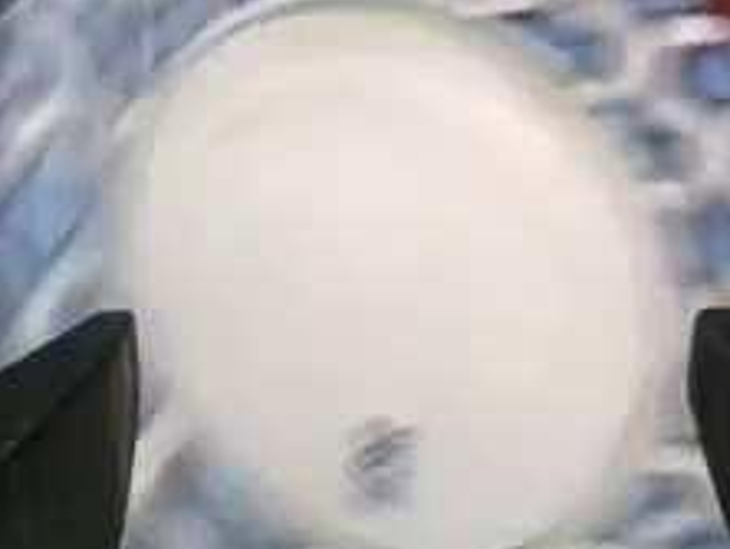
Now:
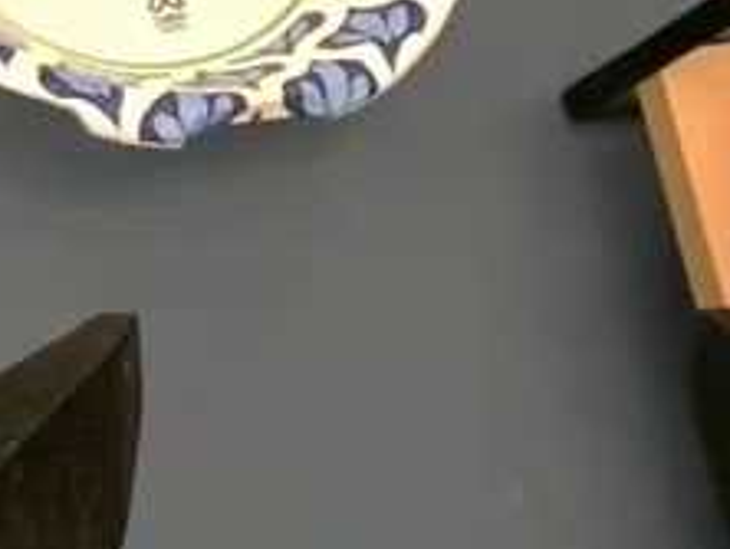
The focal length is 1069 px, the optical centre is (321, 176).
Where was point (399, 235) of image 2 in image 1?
hidden
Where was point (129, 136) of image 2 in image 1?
out of view
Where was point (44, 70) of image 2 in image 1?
out of view
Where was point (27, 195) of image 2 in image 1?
out of view
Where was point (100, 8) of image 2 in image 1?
out of view
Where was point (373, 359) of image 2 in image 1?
hidden
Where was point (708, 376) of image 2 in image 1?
on the gripper
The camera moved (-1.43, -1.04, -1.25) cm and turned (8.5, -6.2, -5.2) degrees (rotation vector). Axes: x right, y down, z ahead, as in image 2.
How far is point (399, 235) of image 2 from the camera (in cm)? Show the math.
In image 1: hidden, so can't triangulate
Depth ≈ 31.9 cm
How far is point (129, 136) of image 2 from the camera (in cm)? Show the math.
In image 1: out of view, so can't triangulate
Depth ≈ 24.8 cm
